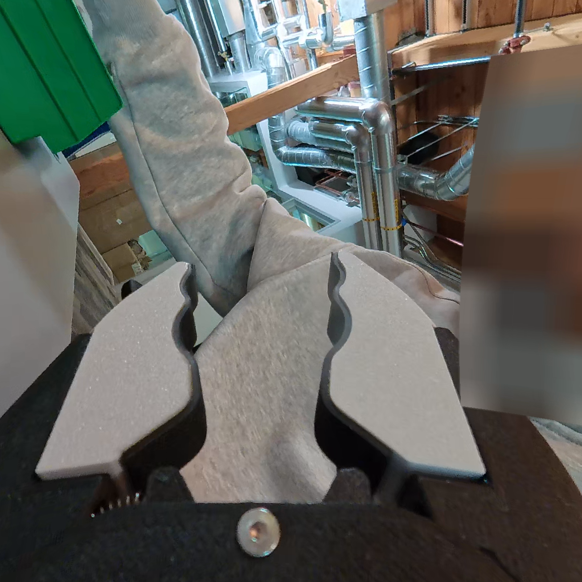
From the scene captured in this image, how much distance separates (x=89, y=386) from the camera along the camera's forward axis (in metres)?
0.074

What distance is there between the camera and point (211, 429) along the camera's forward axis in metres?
0.265

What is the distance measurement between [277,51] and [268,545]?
442.5 cm

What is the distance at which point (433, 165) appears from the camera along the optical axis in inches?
135.19

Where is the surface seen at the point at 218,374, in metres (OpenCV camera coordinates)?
(-0.064, 0.070, 0.299)

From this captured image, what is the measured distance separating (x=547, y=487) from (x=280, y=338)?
10.55 inches

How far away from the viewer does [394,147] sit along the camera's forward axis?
266.9 cm

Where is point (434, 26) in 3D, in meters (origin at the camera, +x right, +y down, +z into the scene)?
(1.111, -2.101, 2.930)

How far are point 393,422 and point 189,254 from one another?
1.198ft

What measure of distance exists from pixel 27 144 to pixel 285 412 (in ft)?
1.216

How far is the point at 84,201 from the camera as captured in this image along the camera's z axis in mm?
3722

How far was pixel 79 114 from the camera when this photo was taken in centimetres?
29.8

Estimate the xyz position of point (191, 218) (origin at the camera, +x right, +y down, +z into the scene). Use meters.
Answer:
(-0.113, -0.080, 0.388)

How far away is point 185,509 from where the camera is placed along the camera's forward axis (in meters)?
0.052

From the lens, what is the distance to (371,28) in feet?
8.076

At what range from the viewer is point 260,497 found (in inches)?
9.42
